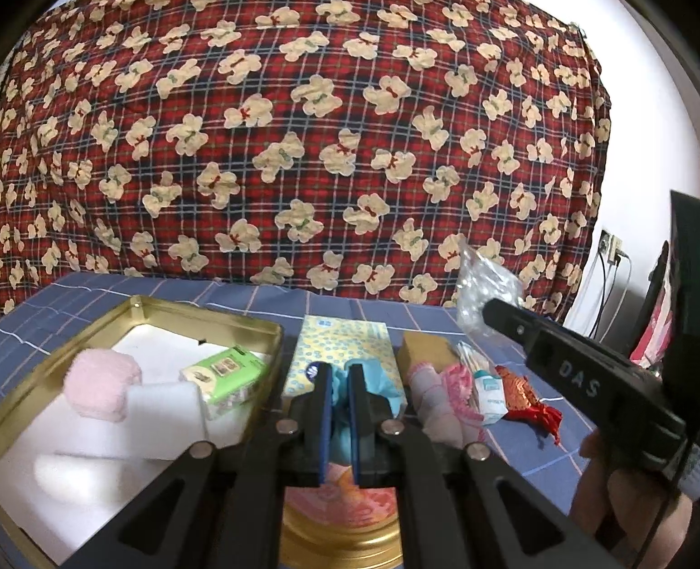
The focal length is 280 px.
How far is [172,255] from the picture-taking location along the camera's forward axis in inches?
16.21

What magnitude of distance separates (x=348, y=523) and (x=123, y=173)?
21.51 inches

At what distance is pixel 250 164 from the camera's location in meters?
0.375

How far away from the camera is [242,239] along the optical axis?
0.425 m

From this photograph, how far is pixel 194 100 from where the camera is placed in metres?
0.314

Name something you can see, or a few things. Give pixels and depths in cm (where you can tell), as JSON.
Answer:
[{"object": "blue checked cover", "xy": [520, 464]}, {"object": "pink fluffy roll", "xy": [101, 385]}, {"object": "green tissue pack", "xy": [228, 376], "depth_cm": 20.0}, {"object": "red tasselled charm", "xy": [527, 398], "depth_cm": 24.9}, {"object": "clear plastic bag", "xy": [482, 287]}, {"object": "small white packet", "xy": [489, 396], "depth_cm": 22.0}]

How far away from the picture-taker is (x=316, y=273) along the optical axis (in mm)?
483

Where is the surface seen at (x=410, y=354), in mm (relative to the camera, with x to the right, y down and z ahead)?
(65, 73, 282)

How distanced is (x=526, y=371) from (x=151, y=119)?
28.32 inches

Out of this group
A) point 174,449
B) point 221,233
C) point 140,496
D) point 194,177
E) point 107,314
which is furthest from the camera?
point 221,233

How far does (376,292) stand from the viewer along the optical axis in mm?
520

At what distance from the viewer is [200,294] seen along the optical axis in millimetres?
397

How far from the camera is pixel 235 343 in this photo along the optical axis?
0.275 meters

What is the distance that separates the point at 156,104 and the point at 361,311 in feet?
1.648

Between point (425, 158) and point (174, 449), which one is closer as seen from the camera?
point (174, 449)

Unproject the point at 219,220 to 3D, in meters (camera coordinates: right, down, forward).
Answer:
(-0.208, -0.106, 0.403)

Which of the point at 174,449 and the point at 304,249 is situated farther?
the point at 304,249

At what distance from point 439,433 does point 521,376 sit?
24.5cm
